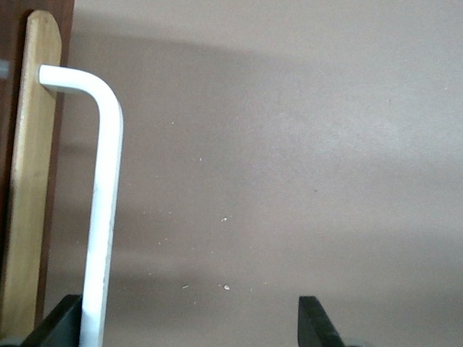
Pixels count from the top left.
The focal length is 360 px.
In gripper coordinates, how is the white U-shaped bar handle near (56, 78) offset from the fingertips? Answer in cm. Just the number. Positive means right and down and forward. -5.1, -10.3, -2.0
